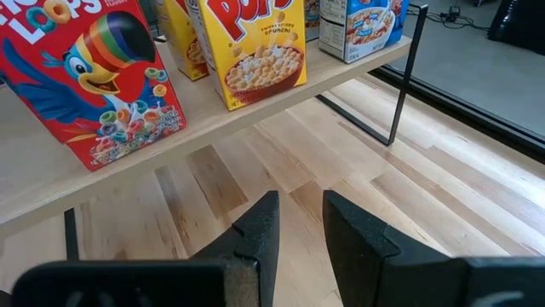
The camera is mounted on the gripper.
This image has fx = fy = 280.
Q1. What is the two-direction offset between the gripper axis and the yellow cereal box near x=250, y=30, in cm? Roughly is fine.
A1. Shift 3 centimetres to the left and 7 centimetres up.

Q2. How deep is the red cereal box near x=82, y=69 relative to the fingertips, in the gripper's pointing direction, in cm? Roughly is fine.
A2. About 6 centimetres.

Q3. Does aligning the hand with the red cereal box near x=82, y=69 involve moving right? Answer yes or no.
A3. No

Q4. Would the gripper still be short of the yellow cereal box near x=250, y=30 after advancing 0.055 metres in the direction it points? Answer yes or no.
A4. Yes

